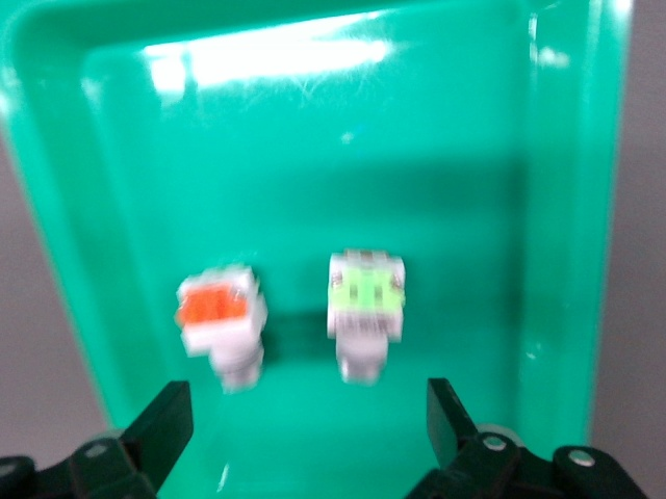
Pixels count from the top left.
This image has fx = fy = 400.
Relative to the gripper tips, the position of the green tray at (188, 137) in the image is higher.
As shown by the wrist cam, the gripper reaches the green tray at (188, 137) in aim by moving up.
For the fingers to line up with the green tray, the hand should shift 6.6 cm to the left.
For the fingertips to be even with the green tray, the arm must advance 5.4 cm.
